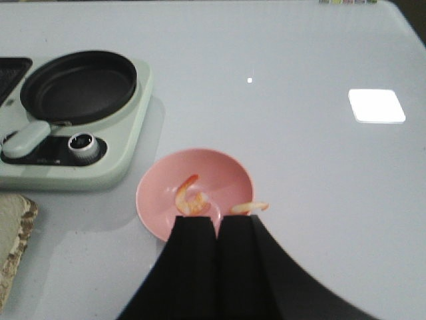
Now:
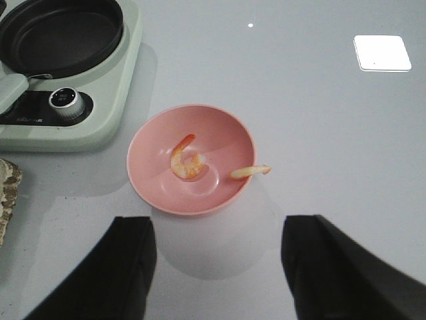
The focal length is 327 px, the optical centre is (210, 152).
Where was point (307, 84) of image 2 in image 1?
[300, 131]
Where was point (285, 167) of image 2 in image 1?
[282, 206]
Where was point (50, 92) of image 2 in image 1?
[69, 136]
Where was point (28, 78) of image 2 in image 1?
[50, 124]
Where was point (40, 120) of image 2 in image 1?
[58, 161]
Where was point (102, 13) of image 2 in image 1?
[118, 70]
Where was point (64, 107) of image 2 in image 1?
[82, 149]
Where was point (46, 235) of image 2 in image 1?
[56, 269]
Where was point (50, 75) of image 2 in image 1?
[69, 122]
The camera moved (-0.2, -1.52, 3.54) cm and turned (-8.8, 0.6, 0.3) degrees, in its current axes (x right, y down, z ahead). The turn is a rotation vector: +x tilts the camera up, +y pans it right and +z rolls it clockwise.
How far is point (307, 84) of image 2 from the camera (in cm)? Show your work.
In image 1: (300, 131)
Lens distortion: small
Without the rotation = (300, 131) rotated by (8.8, -0.6, -0.3) degrees = (298, 79)
Disparity in x = 298 − 307 = -9 px, too small to triangulate
Estimated depth ≈ 46.3 cm
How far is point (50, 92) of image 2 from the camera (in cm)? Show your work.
In image 1: (69, 136)
Lens distortion: small
Without the rotation = (69, 136) rotated by (8.8, -0.6, -0.3) degrees = (62, 85)
Disparity in x = 62 − 50 = 12 px
Pixels from centre = 62 − 210 = -148 px
Depth = (focal length × move right − pixels from centre × move ahead) / disparity = (327 × (-0.2) − (-148) × 3.54) / 12 = (-65.4 − (-523.92)) / 12 = 458.52 / 12 = 38.2 cm
